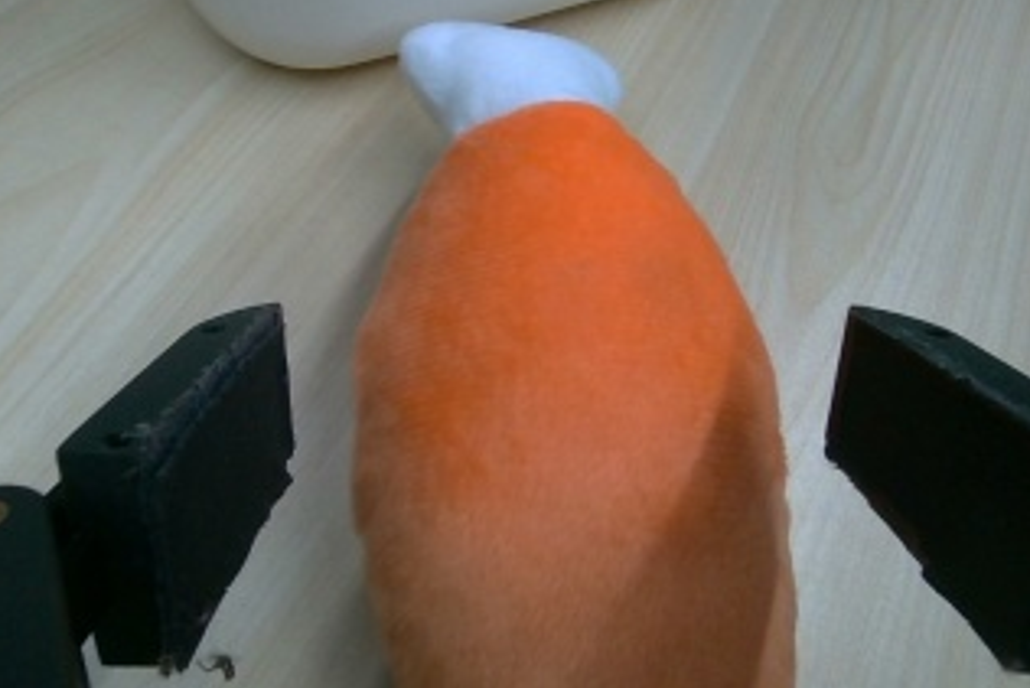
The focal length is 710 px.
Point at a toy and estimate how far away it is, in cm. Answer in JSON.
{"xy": [575, 432], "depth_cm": 10.1}
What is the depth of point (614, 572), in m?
0.095
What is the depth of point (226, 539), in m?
0.076
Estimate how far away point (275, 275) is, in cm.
16.2
